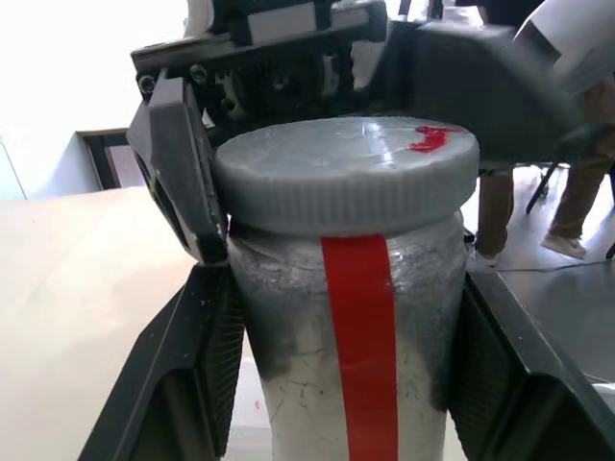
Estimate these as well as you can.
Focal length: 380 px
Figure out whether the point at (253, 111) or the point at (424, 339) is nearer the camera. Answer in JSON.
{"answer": "point at (424, 339)"}
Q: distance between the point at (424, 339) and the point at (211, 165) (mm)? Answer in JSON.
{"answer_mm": 50}
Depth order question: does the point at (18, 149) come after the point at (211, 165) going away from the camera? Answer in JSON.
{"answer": true}
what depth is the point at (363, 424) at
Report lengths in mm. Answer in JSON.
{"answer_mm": 72}
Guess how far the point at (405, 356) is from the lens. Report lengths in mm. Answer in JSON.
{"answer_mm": 66}
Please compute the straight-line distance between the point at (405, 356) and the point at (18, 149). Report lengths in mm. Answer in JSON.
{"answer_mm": 1044}
